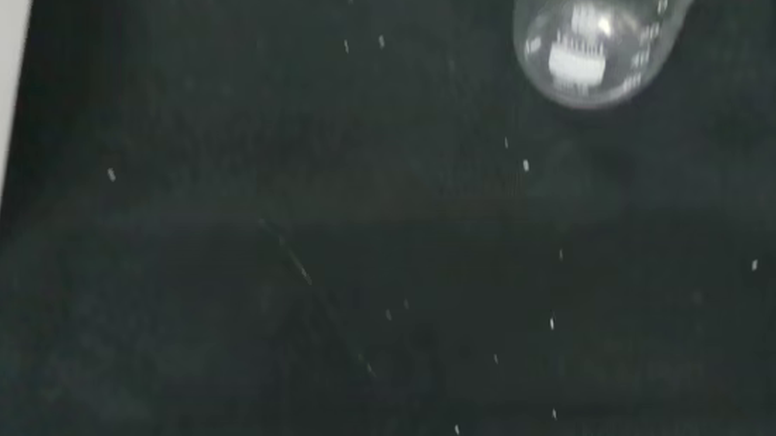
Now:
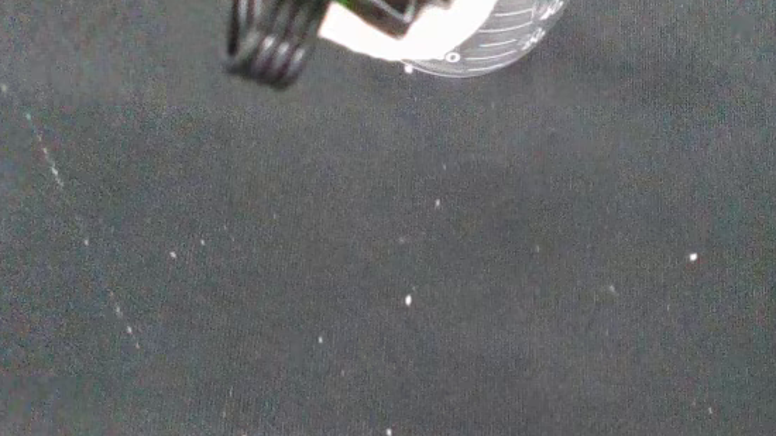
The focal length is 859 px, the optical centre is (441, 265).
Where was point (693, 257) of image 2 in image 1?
[754, 262]
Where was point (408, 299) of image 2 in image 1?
[551, 321]
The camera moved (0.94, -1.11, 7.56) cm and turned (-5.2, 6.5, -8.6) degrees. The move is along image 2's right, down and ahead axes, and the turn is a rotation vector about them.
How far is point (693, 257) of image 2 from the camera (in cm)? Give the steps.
Same point in image 1: (754, 262)
Lens distortion: small
Corrected for the turn = (754, 262) rotated by (5.2, -6.5, 8.6) degrees = (651, 224)
Disparity in x = 651 - 693 = -42 px
Pixels from centre = 651 - 441 = 210 px
Depth = (focal length × move right - pixels from centre × move ahead) / disparity = (859 × 0.94 - 210 × 7.56) / (-42) = (807.46 - 1587.6) / (-42) = -780.14 / (-42) = 18.6 cm
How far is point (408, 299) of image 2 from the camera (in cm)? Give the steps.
Same point in image 1: (551, 321)
Lens distortion: small
Corrected for the turn = (551, 321) rotated by (5.2, -6.5, 8.6) degrees = (449, 251)
Disparity in y = 251 - 299 = -48 px
Pixels from centre = 251 - 265 = -14 px
Depth = (focal length × move down - pixels from centre × move ahead) / disparity = (859 × (-1.11) - (-14) × 7.56) / (-48) = (-953.49 - (-105.84)) / (-48) = -847.65 / (-48) = 17.7 cm
